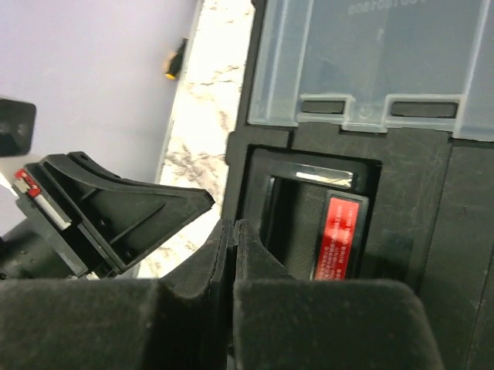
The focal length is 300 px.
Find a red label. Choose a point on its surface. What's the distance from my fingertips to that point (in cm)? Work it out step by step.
Where the fingertips would meet: at (236, 226), depth ≈ 14.9 cm
Red label: at (336, 242), depth ≈ 14.3 cm
Ahead = object depth − fingertip depth = 14.3 − 14.9 = -0.6 cm
Right of the fingertips ≈ 4.7 cm
Down from the fingertips ≈ 0.7 cm
Distance = √(ahead² + right² + down²) = √((-0.6)² + 4.7² + 0.7²) = 4.8 cm
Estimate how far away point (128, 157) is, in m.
0.594
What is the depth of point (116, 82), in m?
0.530
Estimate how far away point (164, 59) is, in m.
0.581
